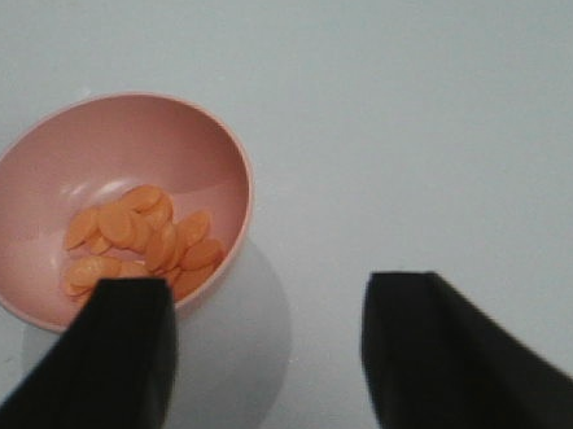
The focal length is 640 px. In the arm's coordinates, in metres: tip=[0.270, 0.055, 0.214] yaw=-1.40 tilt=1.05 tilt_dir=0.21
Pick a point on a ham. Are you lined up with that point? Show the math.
Ham: pixel (138, 243)
Spot straight below the gripper: below the image
Error right in the image ≈ -0.081 m
Error up in the image ≈ 0.128 m
Image right, in the arm's axes = (cos(yaw), sin(yaw)) = (cos(-1.40), sin(-1.40)) = (0.170, -0.985)
Image up, in the arm's axes = (-sin(yaw), cos(yaw)) = (0.985, 0.170)
Move = error right · image right + error up · image up = -0.081 · (0.170, -0.985) + 0.128 · (0.985, 0.170) = (0.112, 0.102) m
New position = tip + move = (0.270, 0.055) + (0.112, 0.102) = (0.382, 0.157) m
Length of the move = √(0.112² + 0.102²) = 0.151 m
Lined up (within 0.02 m)? 0.151 ≥ 0.02, so no
